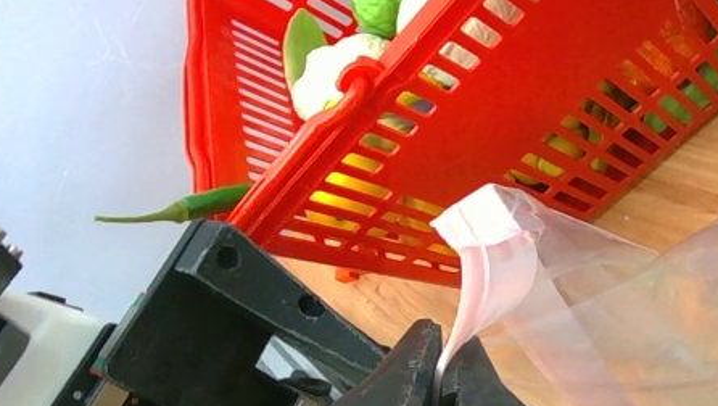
Is it the spot at pixel (504, 44) or the spot at pixel (2, 211) that's farther from the camera?
Between the spot at pixel (504, 44) and the spot at pixel (2, 211), the more distant from the lens is the spot at pixel (2, 211).
What distance is the spot at pixel (367, 390) from the camera at? (Unit: centimetres)
From where the picture was taken, the spot at pixel (367, 390) is about 10.3 cm away.
The spot at pixel (108, 21) nearer to the lens than the spot at pixel (567, 198)? (yes/no)
no
camera to the spot at pixel (152, 190) distance pls
(Unit: centimetres)
The range from the camera to the spot at pixel (152, 190) is 83.9 cm.
camera to the spot at pixel (8, 105) distance pls
(Unit: centimetres)
The camera sees the spot at pixel (8, 105) at a depth of 75.7 cm.
I'd like to know the distance between the spot at pixel (567, 198) and the spot at pixel (2, 211). (Unit: centimetres)
The real-world distance between the spot at pixel (567, 198) and the spot at pixel (2, 211) is approximately 59.7 cm.
